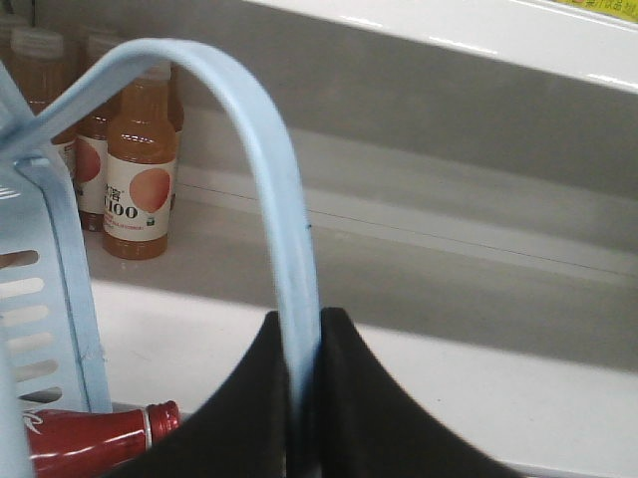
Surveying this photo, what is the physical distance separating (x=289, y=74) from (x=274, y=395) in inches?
21.47

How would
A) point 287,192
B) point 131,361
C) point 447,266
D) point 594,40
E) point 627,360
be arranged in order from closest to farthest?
point 287,192 < point 594,40 < point 131,361 < point 627,360 < point 447,266

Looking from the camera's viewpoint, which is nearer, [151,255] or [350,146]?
[151,255]

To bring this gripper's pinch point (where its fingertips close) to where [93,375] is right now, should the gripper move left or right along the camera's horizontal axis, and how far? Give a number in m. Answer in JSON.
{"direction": "left", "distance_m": 0.117}

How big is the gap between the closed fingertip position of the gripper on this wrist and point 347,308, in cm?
39.5

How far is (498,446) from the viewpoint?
384mm

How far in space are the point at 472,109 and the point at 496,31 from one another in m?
0.386

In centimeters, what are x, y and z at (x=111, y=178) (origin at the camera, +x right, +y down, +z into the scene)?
(-18.3, -3.3, 45.8)

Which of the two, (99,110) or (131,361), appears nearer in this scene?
(131,361)

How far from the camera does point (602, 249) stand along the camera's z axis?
68.6cm

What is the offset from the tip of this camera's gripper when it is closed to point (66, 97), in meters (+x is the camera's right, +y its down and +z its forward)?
(-0.064, -0.061, 0.011)

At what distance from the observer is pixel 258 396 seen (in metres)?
0.077

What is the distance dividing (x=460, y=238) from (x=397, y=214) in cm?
9.6

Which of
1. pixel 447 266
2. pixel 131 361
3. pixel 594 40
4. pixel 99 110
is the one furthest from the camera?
pixel 447 266

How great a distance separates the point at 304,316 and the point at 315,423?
2.1cm

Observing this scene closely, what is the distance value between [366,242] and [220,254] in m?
0.204

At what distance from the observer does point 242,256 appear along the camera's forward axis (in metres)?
0.550

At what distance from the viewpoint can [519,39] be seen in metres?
0.235

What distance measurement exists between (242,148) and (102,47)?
214mm

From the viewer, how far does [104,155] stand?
46.5 centimetres

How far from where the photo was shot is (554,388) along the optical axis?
466 millimetres

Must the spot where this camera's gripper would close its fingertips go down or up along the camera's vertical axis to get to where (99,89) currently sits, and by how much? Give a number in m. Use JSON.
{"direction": "up", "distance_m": 0.060}

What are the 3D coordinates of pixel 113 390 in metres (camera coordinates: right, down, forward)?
(-0.140, 0.126, 0.353)

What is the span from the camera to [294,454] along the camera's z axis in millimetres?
96

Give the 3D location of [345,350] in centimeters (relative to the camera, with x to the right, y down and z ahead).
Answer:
(0.7, 2.5, 9.2)

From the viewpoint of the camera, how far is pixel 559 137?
617 mm

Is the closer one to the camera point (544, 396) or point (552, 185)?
point (544, 396)
